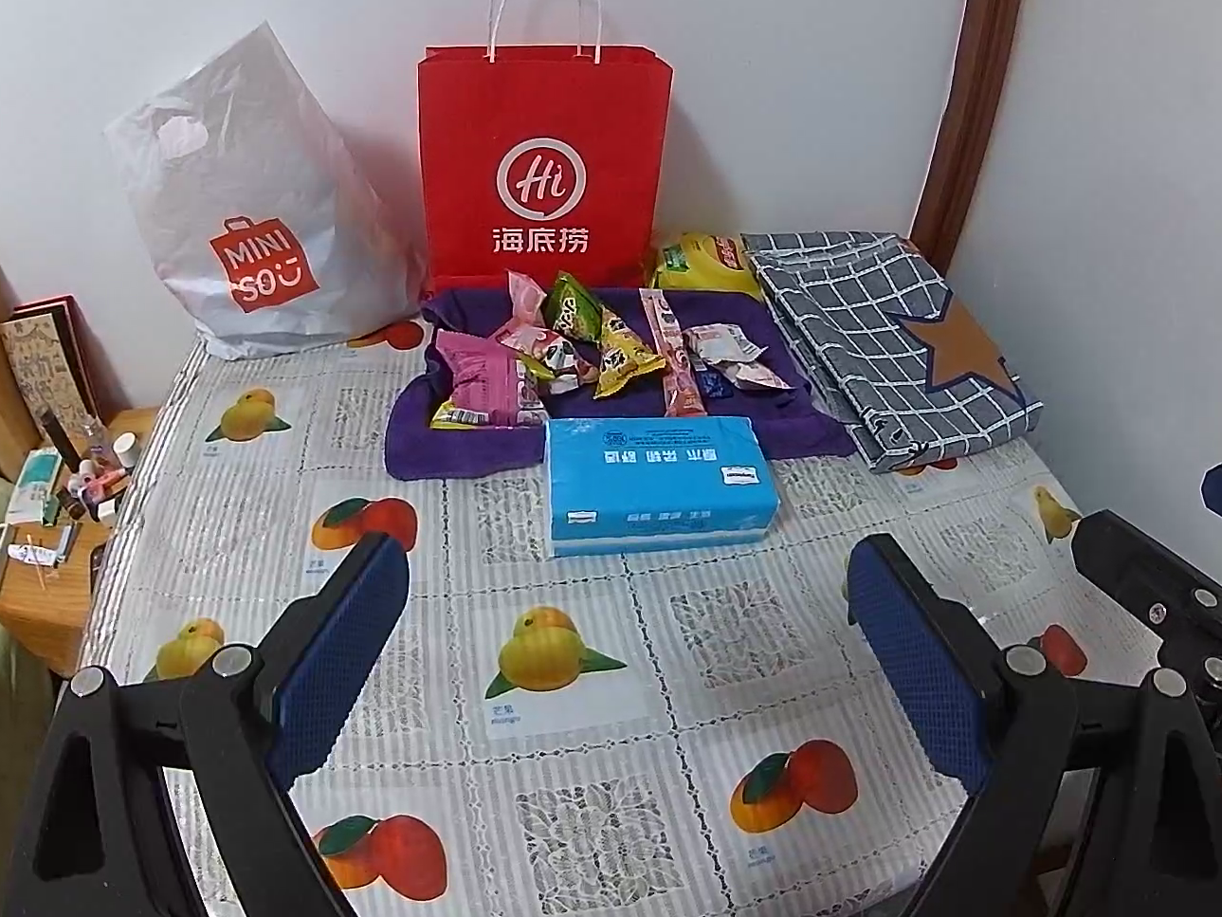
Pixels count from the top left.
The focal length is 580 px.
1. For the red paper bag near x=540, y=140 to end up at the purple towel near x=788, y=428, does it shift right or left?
right
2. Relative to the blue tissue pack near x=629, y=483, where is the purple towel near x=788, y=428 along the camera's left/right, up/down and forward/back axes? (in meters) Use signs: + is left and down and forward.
(-0.132, -0.027, 0.095)
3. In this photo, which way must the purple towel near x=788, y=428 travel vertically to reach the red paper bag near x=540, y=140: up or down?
up
